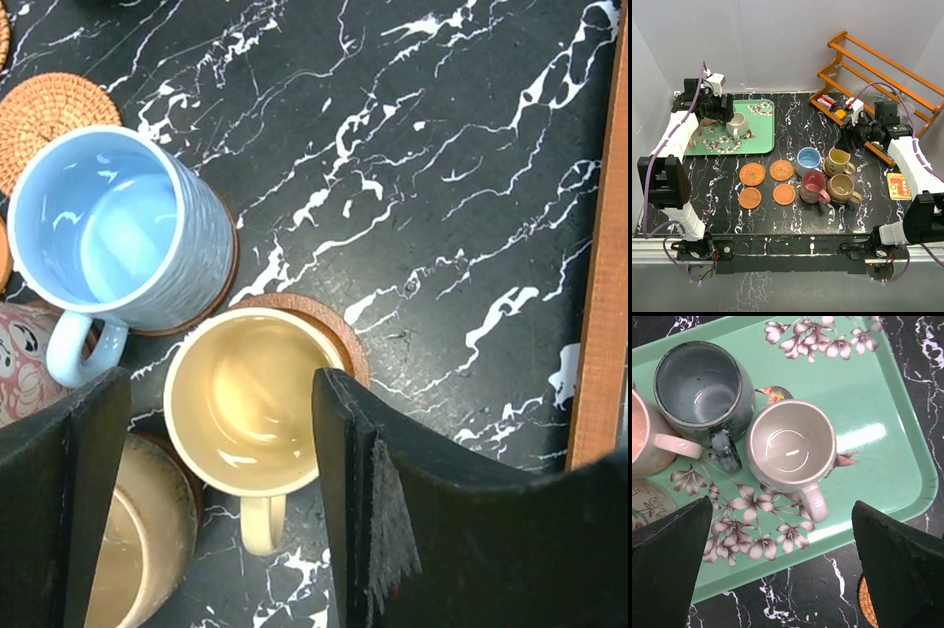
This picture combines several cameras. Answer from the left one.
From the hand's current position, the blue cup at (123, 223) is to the left.
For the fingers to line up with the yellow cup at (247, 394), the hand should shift 0.9 cm to the right.
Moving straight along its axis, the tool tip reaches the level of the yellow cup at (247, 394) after 8.0 cm.
